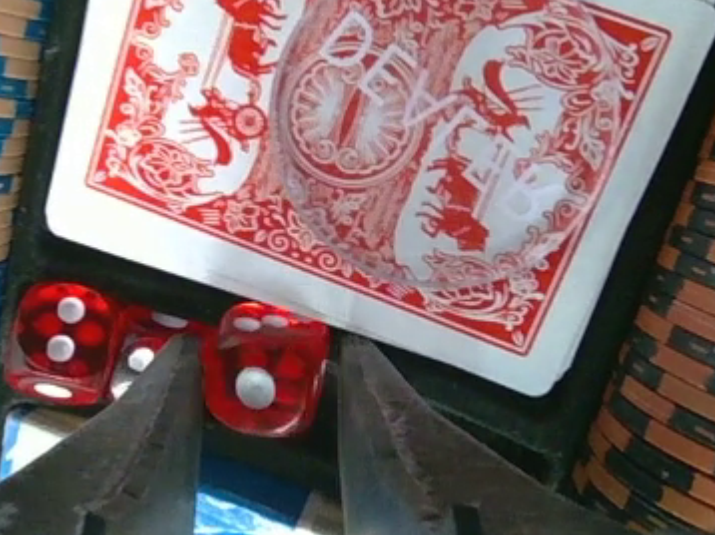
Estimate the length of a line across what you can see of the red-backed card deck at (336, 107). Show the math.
Actual span ≈ 9.6 cm
Endpoints: (80, 44), (644, 184)
Apparent span = √((644 - 80)² + (184 - 44)²) = 581 px
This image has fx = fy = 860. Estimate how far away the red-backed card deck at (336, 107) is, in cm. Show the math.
Distance = focal length · actual span / apparent span = 860 · 9.6 / 581 = 14.2 cm
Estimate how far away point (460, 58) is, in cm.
13.3
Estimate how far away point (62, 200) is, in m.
0.157
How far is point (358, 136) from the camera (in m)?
0.139
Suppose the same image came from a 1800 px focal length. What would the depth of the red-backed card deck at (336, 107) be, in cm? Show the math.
Distance = focal length · actual span / apparent span = 1800 · 9.6 / 581 = 29.7 cm
